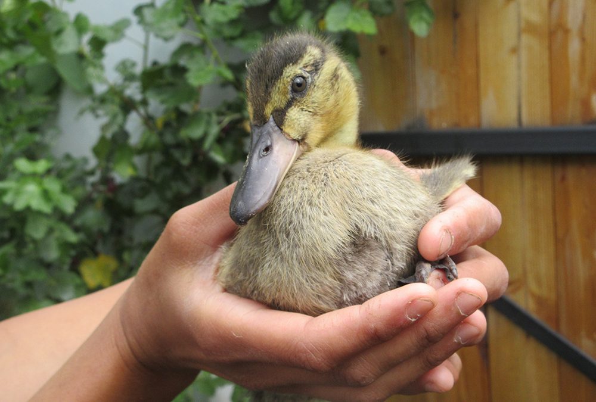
nearer the camera? point <314, 337> or point <305, 66>
Reply in plain English.
Answer: Point <314, 337>, by the look of it.
From this vantage point, how far off is point <443, 316>? Reply in plain English.
Answer: Its depth is about 25.5 centimeters.
distance from the duckling at <322, 192> to point <314, 337>? Reply in plain English.
Answer: Roughly 5.1 centimeters in a straight line.
how far is it point <209, 236> to point <443, 316>
Reply in plain English.
Answer: I'd say 10.0 centimeters.
How much distance separates the camera from the duckling at <322, 192>? Reply in plain English.
Answer: Around 28.8 centimeters.
What is the distance between the camera and point <209, 236>? Reply in plain English.
Answer: I'd estimate 31.5 centimeters.
